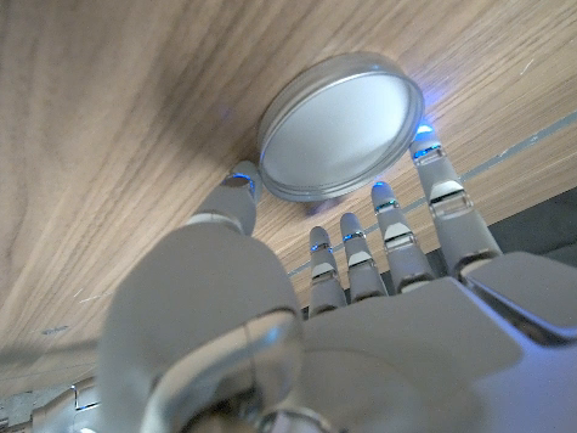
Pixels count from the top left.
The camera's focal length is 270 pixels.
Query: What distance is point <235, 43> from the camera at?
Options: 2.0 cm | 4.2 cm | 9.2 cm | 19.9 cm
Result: 9.2 cm
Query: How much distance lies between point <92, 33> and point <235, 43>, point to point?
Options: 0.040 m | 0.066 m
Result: 0.040 m
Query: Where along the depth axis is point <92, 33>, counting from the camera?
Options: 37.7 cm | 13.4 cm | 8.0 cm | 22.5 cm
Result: 8.0 cm
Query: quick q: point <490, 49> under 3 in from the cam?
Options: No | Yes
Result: No
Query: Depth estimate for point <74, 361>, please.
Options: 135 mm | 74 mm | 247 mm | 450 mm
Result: 450 mm
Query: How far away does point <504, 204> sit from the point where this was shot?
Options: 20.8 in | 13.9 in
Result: 13.9 in
